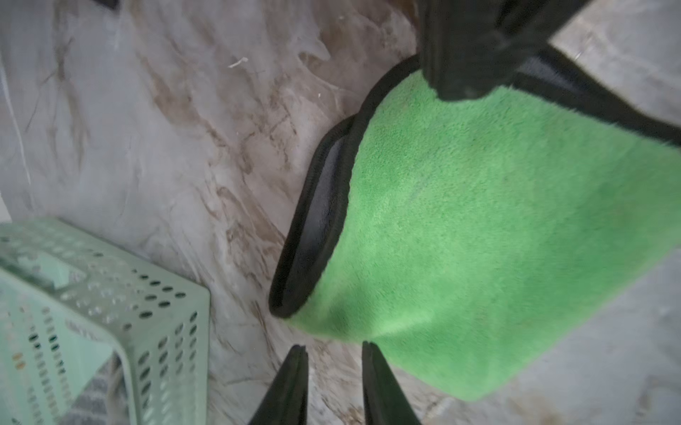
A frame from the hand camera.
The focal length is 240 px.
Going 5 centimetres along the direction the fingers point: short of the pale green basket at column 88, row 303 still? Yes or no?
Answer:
yes
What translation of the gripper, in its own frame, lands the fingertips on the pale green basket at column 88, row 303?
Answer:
Move the gripper 186 millimetres left, 44 millimetres down and 71 millimetres forward.
